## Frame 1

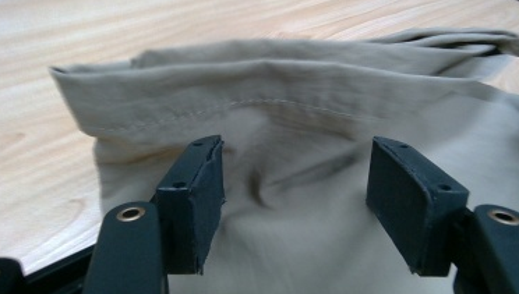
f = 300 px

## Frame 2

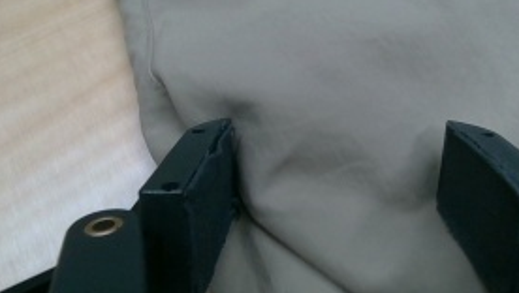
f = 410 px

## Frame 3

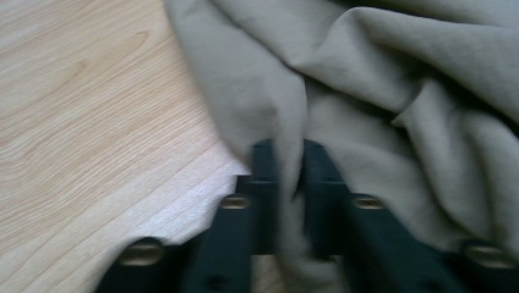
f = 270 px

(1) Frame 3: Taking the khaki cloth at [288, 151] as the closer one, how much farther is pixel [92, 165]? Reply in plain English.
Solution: Pixel [92, 165] is farther by 3 cm.
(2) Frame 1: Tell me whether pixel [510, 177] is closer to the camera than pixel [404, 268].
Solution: no
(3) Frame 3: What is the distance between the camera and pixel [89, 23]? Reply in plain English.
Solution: 18 cm from the camera.
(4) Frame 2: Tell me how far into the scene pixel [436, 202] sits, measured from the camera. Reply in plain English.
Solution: I'd say 9 cm.
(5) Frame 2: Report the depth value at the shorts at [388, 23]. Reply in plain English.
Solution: About 11 cm.
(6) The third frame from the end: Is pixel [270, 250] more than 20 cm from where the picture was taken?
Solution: no
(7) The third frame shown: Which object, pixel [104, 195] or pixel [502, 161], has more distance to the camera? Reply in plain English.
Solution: Pixel [104, 195] is further away.
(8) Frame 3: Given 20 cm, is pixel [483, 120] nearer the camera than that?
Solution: yes
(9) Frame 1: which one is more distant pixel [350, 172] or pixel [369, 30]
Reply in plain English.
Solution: Pixel [369, 30] is farther.
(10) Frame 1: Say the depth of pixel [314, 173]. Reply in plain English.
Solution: Roughly 19 cm.
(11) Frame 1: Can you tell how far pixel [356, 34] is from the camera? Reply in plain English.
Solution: Around 29 cm.
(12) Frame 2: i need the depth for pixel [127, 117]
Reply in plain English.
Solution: About 12 cm.
